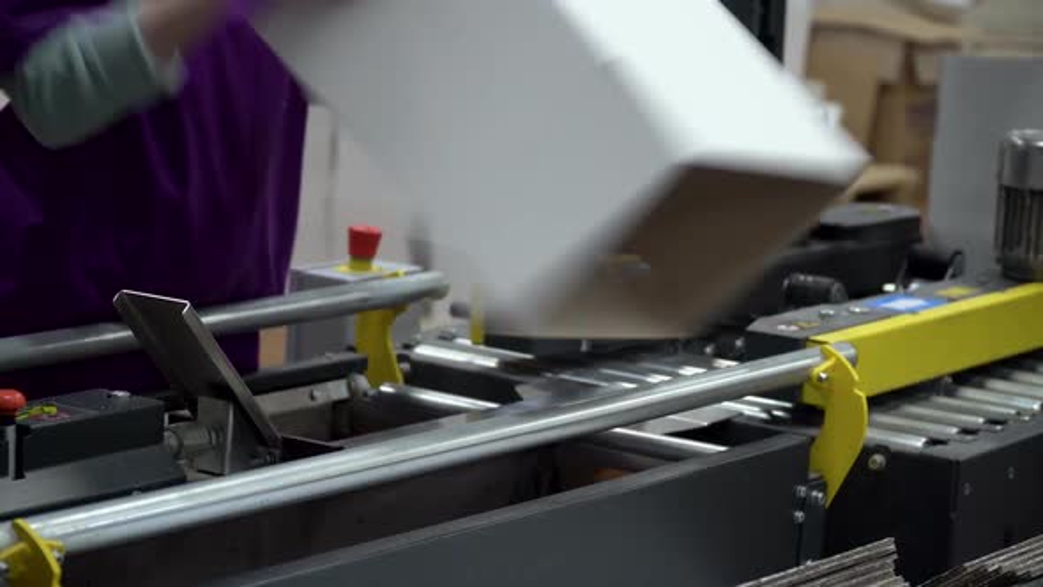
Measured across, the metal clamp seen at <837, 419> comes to 0.05 m.
